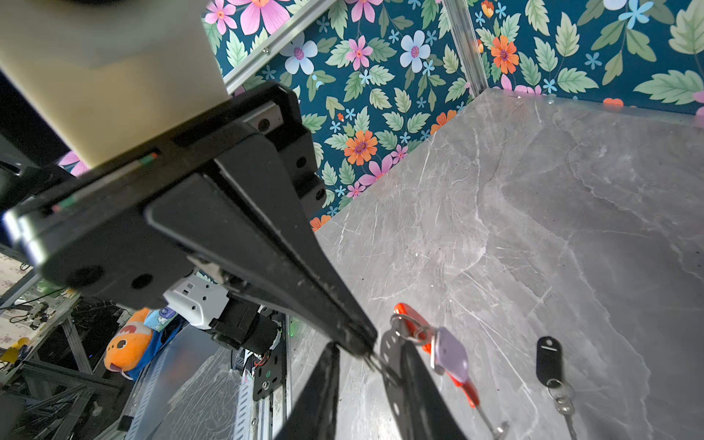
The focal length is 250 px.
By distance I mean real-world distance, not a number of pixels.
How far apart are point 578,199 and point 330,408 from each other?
43.2 centimetres

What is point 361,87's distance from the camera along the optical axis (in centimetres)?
65.5

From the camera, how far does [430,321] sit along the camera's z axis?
1.204 ft

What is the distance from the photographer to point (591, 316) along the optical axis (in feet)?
0.889

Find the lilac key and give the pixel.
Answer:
(451,356)

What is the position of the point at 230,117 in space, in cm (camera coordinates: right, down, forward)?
(-5.8, -3.7, 10.2)

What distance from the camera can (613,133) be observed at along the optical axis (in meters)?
0.391

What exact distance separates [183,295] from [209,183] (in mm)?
402

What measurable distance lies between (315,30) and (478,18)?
391 mm

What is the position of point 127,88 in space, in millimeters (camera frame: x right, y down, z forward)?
(-72, -34, 74)

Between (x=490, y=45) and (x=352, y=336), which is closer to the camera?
(x=352, y=336)

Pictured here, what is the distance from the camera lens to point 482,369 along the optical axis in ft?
0.968

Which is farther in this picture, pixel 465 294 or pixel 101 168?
pixel 465 294

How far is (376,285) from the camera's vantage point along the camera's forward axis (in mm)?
464

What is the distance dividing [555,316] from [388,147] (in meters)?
0.575

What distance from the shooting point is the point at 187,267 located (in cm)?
10.7

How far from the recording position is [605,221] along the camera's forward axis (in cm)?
32.1

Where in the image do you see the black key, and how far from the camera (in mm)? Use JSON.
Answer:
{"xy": [548, 362], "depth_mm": 265}

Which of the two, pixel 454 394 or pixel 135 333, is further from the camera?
pixel 135 333
